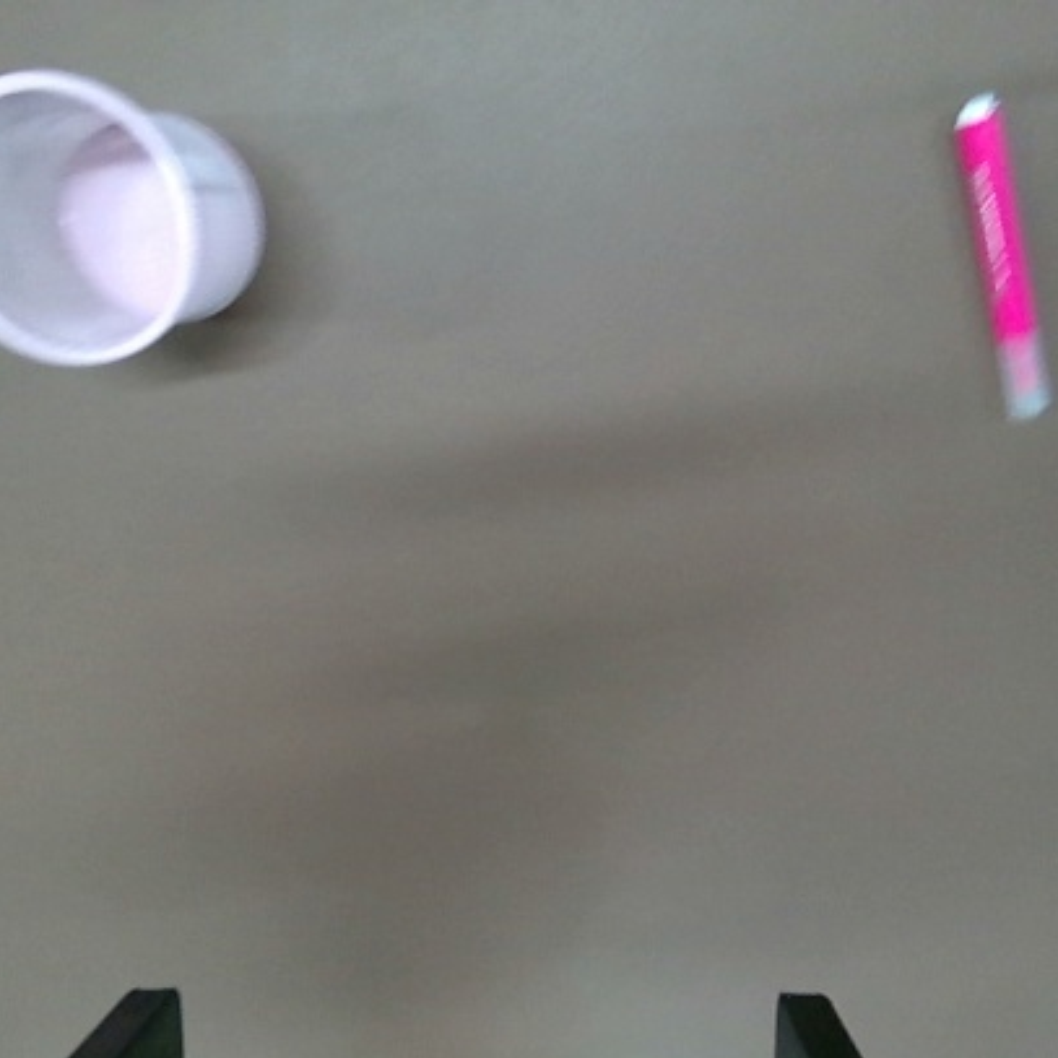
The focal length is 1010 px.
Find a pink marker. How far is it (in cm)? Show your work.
Pixel: (981, 128)
Endpoints: (974, 99), (1030, 416)
Size in pixels = √((1030 - 974)² + (416 - 99)²) = 322 px
Real size ≈ 13.4 cm
Depth = focal length · real size / size in pixels = 1010 · 13.4 / 322 = 42.0 cm
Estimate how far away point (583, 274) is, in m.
0.429
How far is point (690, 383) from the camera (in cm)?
44.7
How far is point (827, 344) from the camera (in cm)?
44.2
